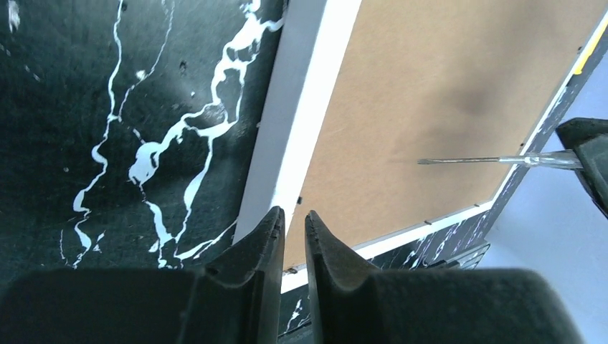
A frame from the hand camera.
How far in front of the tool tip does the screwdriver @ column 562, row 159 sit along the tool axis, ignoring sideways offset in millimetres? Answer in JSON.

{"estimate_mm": 48}

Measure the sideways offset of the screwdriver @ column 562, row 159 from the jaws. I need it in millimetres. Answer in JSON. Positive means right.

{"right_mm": 168}

